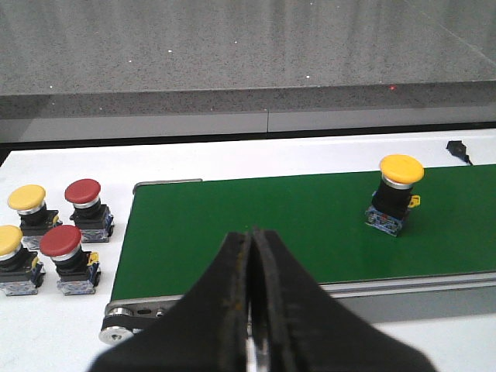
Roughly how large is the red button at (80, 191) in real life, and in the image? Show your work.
Physical span ≈ 3.6 cm
Edge pixels: (65, 191), (99, 191)
Span in pixels = 99 - 65 = 34 px
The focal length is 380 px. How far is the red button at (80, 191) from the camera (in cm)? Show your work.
Depth = focal length × physical span / span in pixels = 380 × 3.6 / 34 = 40.2 cm
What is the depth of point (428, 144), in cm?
61.9
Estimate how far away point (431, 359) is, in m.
0.345
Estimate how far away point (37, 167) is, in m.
0.576
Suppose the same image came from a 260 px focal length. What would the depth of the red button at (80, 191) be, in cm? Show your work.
Depth = focal length × physical span / span in pixels = 260 × 3.6 / 34 = 27.5 cm
